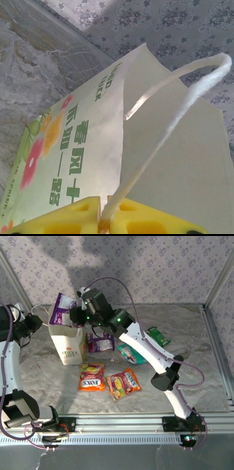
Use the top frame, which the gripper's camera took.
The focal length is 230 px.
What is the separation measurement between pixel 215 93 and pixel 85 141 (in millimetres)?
548

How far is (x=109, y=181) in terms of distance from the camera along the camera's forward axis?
0.13 meters

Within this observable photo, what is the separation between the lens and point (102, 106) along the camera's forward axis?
174 mm

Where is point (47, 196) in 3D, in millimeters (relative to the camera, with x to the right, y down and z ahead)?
(-57, 65, 187)

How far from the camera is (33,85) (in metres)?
0.40

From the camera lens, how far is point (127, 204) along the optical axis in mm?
80

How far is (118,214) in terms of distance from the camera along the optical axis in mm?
72

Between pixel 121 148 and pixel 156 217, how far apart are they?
6.8cm

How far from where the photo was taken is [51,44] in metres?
0.45

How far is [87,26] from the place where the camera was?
1.672 feet

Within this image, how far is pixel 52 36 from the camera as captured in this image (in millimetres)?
457

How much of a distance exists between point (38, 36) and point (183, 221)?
44.4cm

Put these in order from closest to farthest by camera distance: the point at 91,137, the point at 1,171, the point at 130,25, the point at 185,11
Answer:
the point at 91,137 < the point at 1,171 < the point at 185,11 < the point at 130,25

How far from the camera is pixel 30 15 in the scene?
0.44m

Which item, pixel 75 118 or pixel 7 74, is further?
pixel 7 74

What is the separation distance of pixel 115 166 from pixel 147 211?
6.0 cm

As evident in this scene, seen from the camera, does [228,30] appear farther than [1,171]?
Yes

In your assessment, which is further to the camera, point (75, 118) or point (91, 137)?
point (75, 118)

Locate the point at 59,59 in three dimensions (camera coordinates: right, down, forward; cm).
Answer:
(-11.3, -11.2, 45.4)

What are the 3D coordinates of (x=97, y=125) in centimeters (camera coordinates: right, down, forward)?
(-1.4, 0.6, 16.8)

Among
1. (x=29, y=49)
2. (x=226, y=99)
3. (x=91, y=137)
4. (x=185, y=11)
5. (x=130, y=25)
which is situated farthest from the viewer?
(x=226, y=99)

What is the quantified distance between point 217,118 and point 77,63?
1.077 feet
